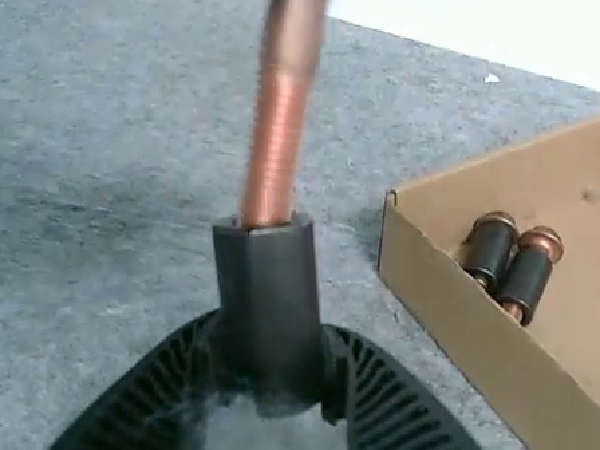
Prompt: What's the camera depth reading for the surface at column 185, row 233? Tell me briefly.
Response: 31cm or so.

Prompt: Depth estimate for the surface at column 122, row 47, please. Tell me briefly.
Response: Close to 47cm.

Prompt: Is the gap between the camera and the sleeve seen at column 265, row 281 smaller than 7cm? True or false?
Response: False.

